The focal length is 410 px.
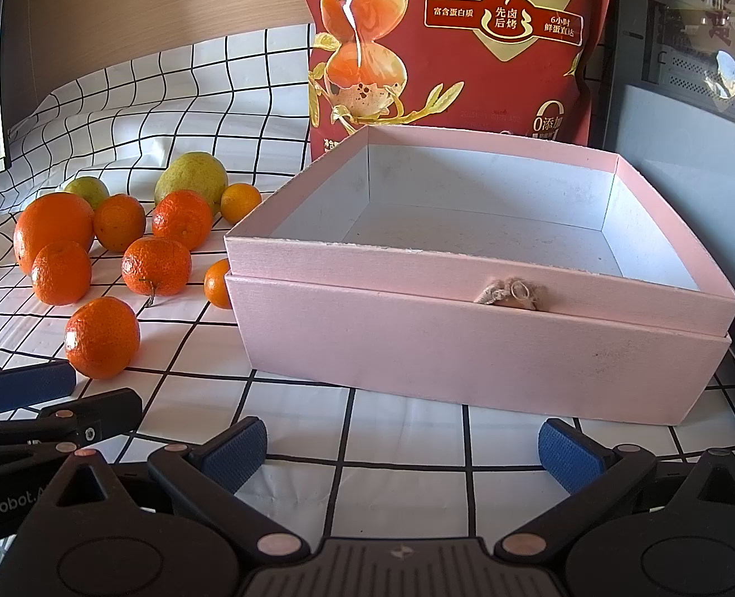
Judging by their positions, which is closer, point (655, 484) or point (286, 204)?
point (655, 484)

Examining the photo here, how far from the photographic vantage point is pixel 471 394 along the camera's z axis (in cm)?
16.1

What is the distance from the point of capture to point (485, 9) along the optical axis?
24.3cm

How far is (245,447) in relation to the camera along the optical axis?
115 millimetres

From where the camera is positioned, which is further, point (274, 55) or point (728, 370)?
point (274, 55)

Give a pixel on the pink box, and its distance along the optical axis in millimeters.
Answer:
(476, 333), 143 millimeters

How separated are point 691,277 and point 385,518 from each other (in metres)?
0.163

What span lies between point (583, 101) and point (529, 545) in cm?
32.5

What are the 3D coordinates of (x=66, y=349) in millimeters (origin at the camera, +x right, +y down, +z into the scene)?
(-154, 23, 170)

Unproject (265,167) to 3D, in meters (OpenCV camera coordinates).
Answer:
(-0.106, -0.135, 0.404)

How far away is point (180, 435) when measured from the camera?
0.158 metres

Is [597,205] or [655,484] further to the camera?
[597,205]

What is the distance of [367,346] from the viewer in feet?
0.529

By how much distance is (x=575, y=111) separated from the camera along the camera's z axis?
0.899 feet

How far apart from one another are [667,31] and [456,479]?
40.7 centimetres

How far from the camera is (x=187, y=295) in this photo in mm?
245

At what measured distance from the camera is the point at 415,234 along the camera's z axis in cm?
28.8

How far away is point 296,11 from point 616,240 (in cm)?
38.3
